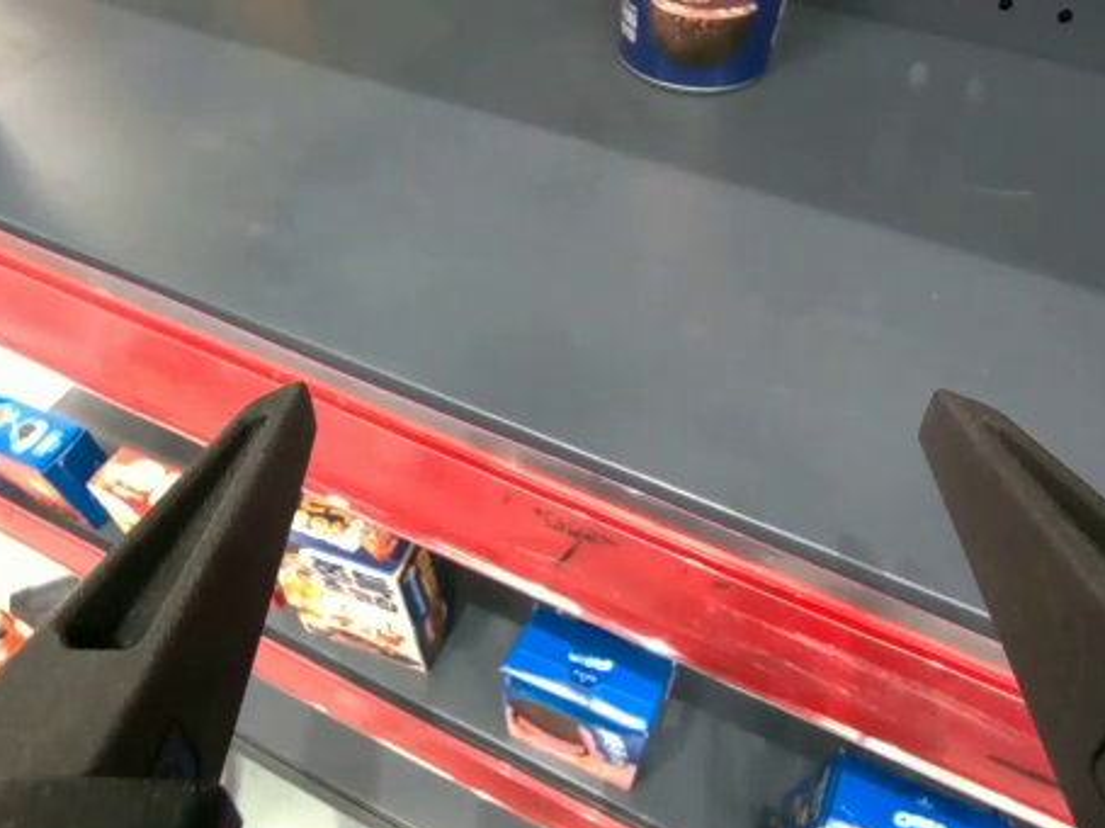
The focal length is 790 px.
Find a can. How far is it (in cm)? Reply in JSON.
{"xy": [698, 44], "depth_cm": 34.5}
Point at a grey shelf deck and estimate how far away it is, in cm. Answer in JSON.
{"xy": [681, 282], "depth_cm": 29.3}
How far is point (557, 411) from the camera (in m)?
0.26
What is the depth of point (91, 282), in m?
0.28
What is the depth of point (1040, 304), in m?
0.30
